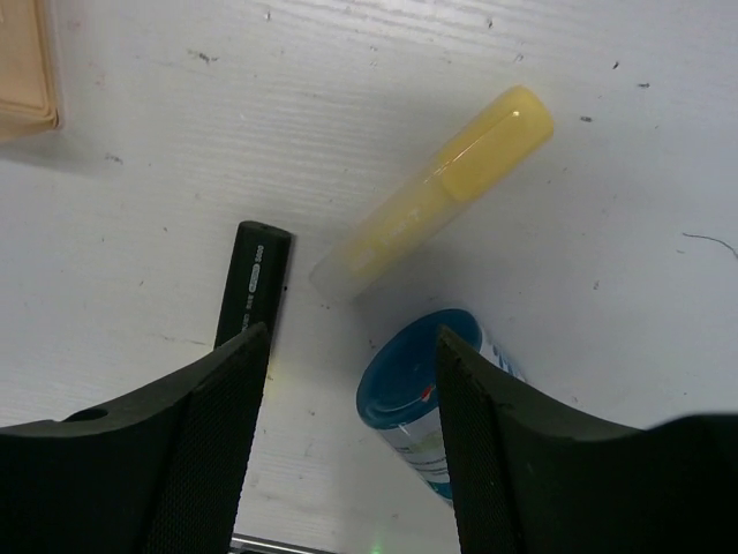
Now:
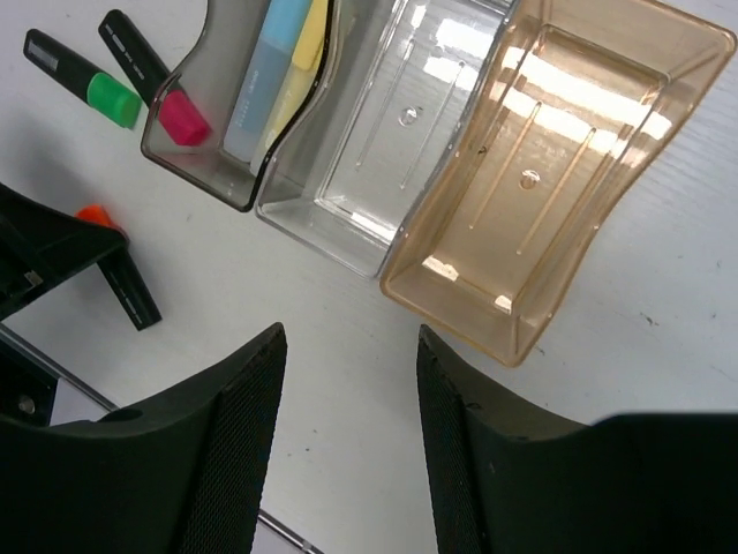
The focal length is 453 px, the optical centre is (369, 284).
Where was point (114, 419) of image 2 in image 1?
on the gripper
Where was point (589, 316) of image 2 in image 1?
[135, 83]
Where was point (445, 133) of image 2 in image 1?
out of view
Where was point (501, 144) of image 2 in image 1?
out of view
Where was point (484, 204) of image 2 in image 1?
out of view
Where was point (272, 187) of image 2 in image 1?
out of view
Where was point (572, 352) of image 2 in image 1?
[148, 145]
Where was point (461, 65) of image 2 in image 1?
out of view
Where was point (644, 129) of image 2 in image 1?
out of view
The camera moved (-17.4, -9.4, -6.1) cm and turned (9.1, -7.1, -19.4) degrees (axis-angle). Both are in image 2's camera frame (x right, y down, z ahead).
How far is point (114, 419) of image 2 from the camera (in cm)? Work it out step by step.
Same point in image 1: it moves with the camera, so can't triangulate
Depth ≈ 7.5 cm
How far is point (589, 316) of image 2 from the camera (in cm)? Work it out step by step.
Same point in image 1: (135, 83)
Lens distortion: small
Corrected for the turn = (135, 83) rotated by (-9.1, 7.1, 19.4) degrees = (272, 120)
Parallax in x = 272 − 589 = -317 px
Pixels from centre = 272 − 369 = -97 px
Depth = (focal length × move right − pixels from centre × move ahead) / parallax = (453 × (-17.4) − (-97) × (-6.1)) / (-317) = (-7882.2 − 591.7) / (-317) = -8473.9 / (-317) = 26.7 cm
